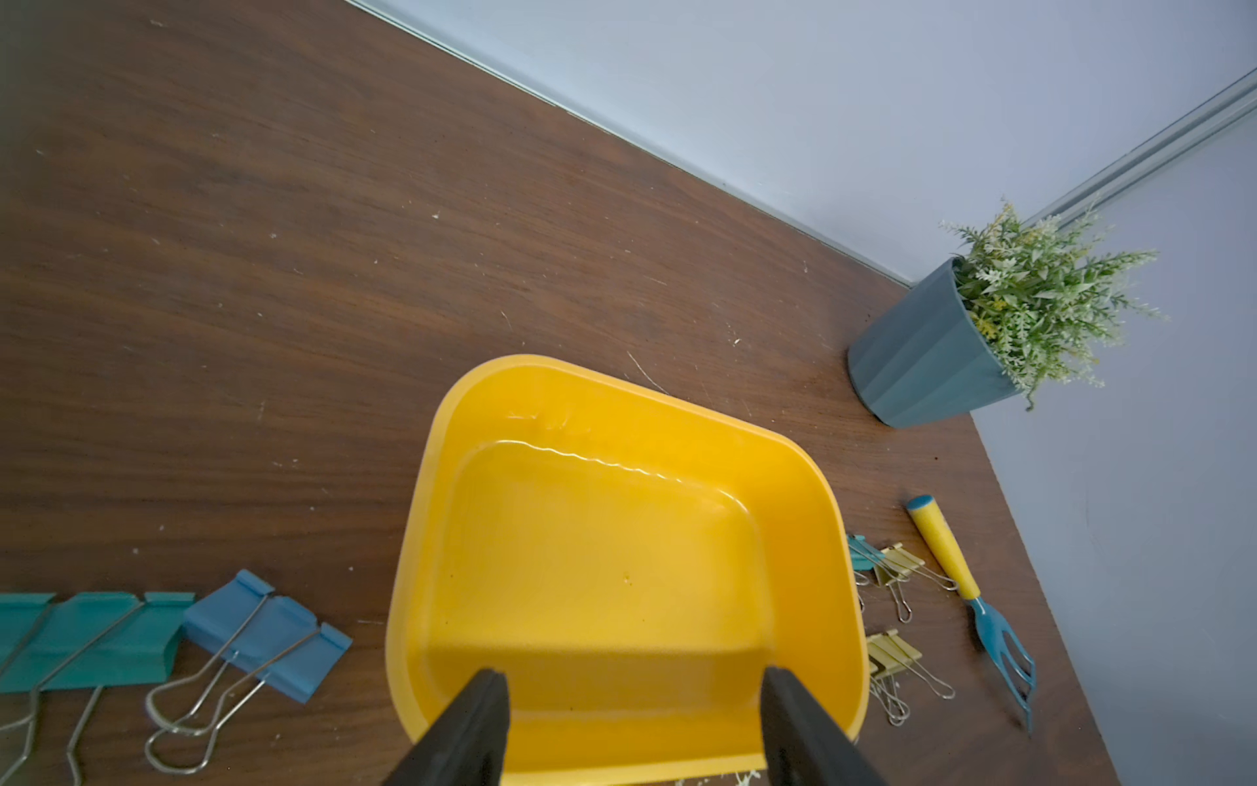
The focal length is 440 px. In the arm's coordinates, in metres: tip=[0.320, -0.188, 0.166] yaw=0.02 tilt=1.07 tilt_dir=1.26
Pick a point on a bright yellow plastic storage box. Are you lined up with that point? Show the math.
Bright yellow plastic storage box: pixel (612, 545)
Spot straight below the gripper: (468, 685)
Offset right in the picture ≈ 0.070 m
Offset up in the picture ≈ 0.070 m
Picture right, in the arm's axes = (cos(yaw), sin(yaw)) = (cos(0.02), sin(0.02)) = (1.000, 0.020)
Picture up, in the arm's axes = (-sin(yaw), cos(yaw)) = (-0.020, 1.000)
Move = offset right × picture right + offset up × picture up = 0.070 × (1.000, 0.020) + 0.070 × (-0.020, 1.000) = (0.069, 0.071) m
New position = tip + move = (0.320, -0.188) + (0.069, 0.071) = (0.389, -0.117) m
Length of the move = √(0.069² + 0.071²) = 0.099 m
Lined up (within 0.02 m)? 0.099 ≥ 0.02, so no
